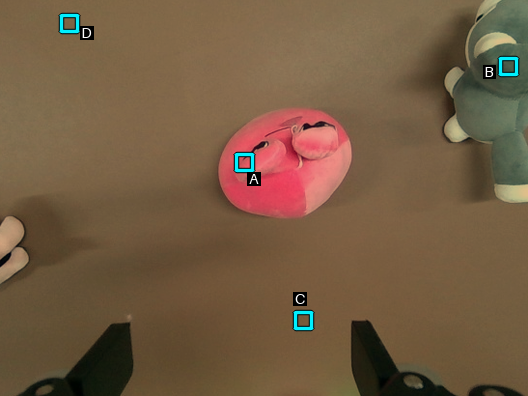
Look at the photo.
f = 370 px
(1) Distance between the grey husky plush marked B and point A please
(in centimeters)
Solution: 32.5 centimetres
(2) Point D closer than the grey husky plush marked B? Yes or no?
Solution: no
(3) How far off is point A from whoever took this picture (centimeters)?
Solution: 41.8 centimetres
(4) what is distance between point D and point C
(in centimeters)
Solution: 61.1 centimetres
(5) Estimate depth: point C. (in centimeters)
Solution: 65.6 centimetres
